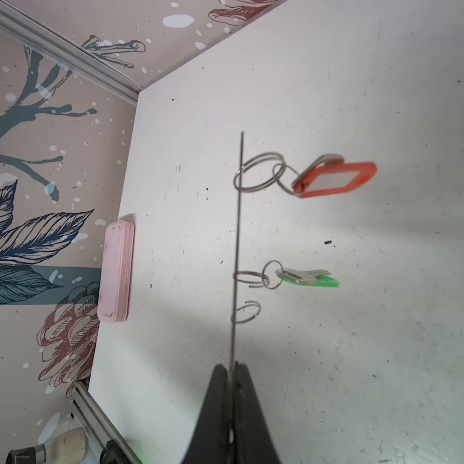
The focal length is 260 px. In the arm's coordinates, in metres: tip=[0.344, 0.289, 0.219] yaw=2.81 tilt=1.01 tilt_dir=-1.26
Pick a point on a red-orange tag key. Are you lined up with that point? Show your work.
Red-orange tag key: pixel (335, 178)
Going straight down, the gripper lands at: (385, 333)
Gap right in the image ≈ -0.025 m
Gap up in the image ≈ 0.151 m
Image right, in the arm's axes = (cos(yaw), sin(yaw)) = (cos(2.81), sin(2.81)) = (-0.946, 0.326)
Image up, in the arm's axes = (-sin(yaw), cos(yaw)) = (-0.326, -0.946)
Move = gap right × image right + gap up × image up = -0.025 × (-0.946, 0.326) + 0.151 × (-0.326, -0.946) = (-0.026, -0.151) m
Target = tip + move = (0.344, 0.289) + (-0.026, -0.151) = (0.318, 0.138) m
Length of the move = √((-0.026)² + (-0.151)²) = 0.153 m
Lined up (within 0.02 m)? 0.153 ≥ 0.02, so no
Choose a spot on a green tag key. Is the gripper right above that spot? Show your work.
Green tag key: pixel (306, 279)
Going straight down, the gripper lands at: (385, 333)
Gap right in the image ≈ -0.070 m
Gap up in the image ≈ 0.051 m
Image right, in the arm's axes = (cos(yaw), sin(yaw)) = (cos(2.81), sin(2.81)) = (-0.946, 0.326)
Image up, in the arm's axes = (-sin(yaw), cos(yaw)) = (-0.326, -0.946)
Move = gap right × image right + gap up × image up = -0.070 × (-0.946, 0.326) + 0.051 × (-0.326, -0.946) = (0.050, -0.071) m
Target = tip + move = (0.344, 0.289) + (0.050, -0.071) = (0.394, 0.218) m
Length of the move = √(0.050² + (-0.071)²) = 0.087 m
Lined up (within 0.02 m)? 0.087 ≥ 0.02, so no
